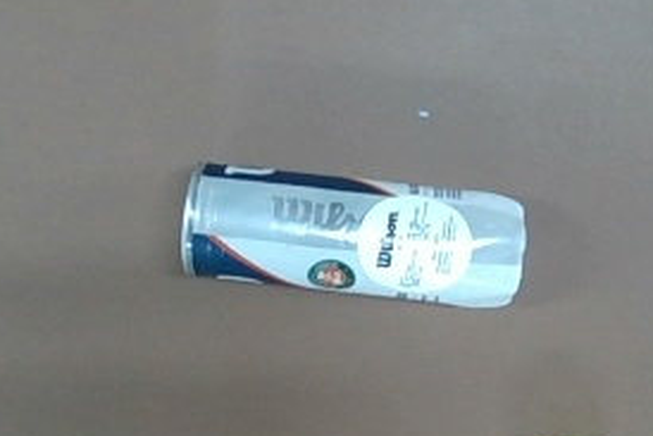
Query: I'm curious how long the can located at x=263, y=227 is. [m] Leave out the unit.
Result: 0.207
Query: the can located at x=263, y=227 broader than 0.1 m
Write 1 for yes and 0 for no.
Result: 0
Query: what depth is the can located at x=263, y=227 at
[m] Leave out the unit.
Result: 0.563
